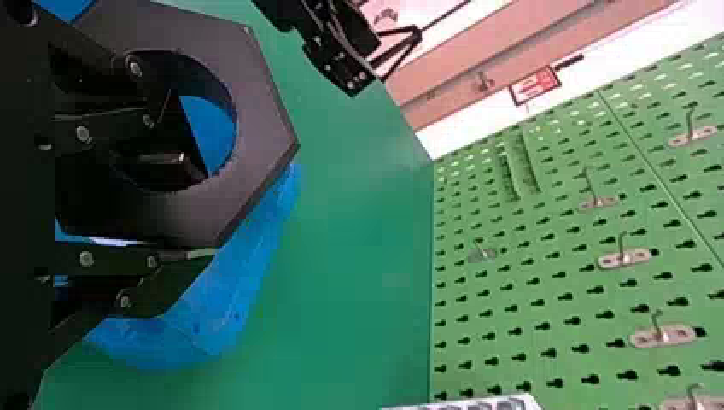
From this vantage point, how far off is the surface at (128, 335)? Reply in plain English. Somewhere near 26.0 centimetres.
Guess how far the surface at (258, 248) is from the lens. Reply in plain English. It's about 32.9 centimetres away.
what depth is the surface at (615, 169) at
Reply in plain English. Estimated at 78.0 centimetres.
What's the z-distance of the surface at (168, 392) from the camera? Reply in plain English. 31.8 centimetres, roughly.
